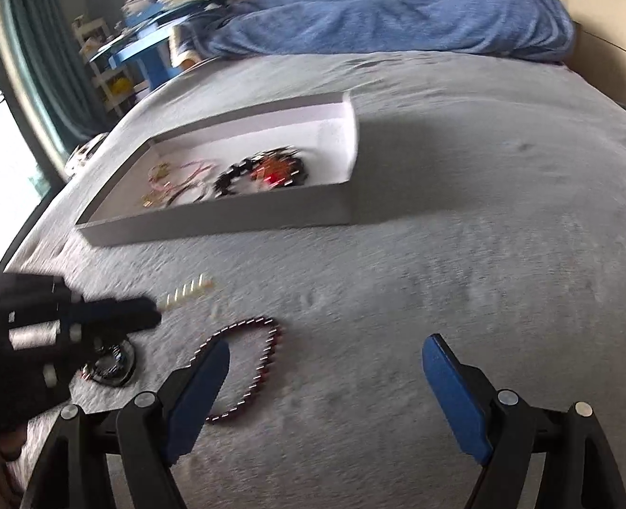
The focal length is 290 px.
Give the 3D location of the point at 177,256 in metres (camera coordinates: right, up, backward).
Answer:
(-0.110, -0.001, -0.221)

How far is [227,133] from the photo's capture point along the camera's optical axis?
0.348 metres

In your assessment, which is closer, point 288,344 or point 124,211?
point 288,344

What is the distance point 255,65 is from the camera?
724 mm

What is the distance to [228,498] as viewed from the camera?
3.92 inches

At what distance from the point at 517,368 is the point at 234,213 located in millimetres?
206

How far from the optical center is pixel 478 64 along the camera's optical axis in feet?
1.607

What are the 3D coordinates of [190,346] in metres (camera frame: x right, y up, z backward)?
(-0.077, -0.056, -0.164)

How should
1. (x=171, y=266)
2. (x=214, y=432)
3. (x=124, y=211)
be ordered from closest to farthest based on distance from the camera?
1. (x=214, y=432)
2. (x=171, y=266)
3. (x=124, y=211)

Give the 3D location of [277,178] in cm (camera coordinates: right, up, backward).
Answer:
(-3.0, 6.5, -24.2)

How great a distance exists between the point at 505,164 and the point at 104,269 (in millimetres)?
402

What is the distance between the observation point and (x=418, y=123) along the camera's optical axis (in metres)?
0.301

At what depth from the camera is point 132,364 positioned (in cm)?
15.8

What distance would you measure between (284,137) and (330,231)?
16.7cm

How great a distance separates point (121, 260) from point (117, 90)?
2.197m

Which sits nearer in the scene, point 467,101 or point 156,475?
point 156,475

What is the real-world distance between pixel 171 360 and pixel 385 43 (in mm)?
920

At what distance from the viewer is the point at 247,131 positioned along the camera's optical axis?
344 mm

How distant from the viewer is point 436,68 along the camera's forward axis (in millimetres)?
466

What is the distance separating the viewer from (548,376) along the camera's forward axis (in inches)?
4.17

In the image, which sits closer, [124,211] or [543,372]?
[543,372]

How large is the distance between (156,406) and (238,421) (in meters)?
0.076

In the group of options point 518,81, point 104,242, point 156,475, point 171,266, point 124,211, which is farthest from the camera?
point 518,81
